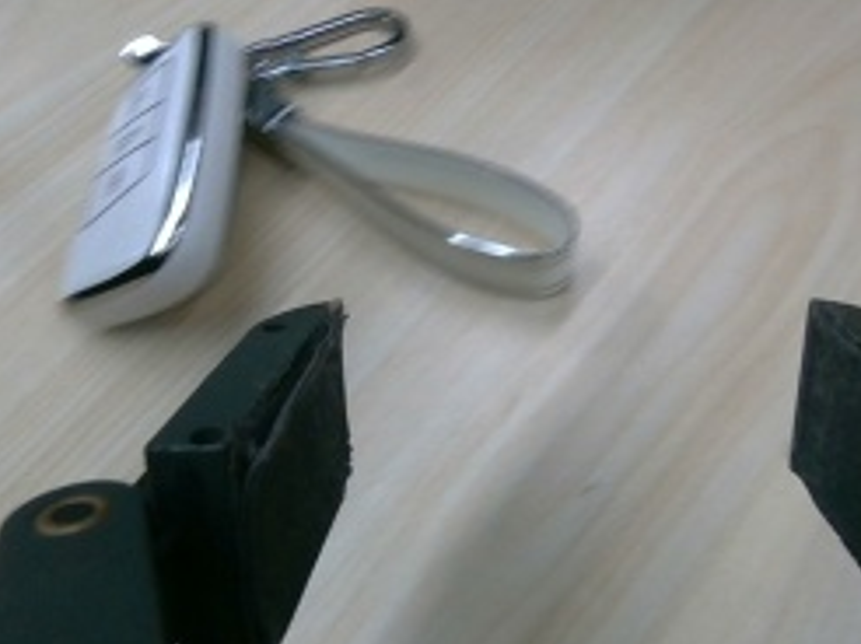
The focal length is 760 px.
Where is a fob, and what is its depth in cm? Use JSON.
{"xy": [152, 236], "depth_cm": 14.7}
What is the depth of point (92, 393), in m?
0.16
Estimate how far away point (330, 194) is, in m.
0.18
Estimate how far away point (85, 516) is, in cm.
6.6
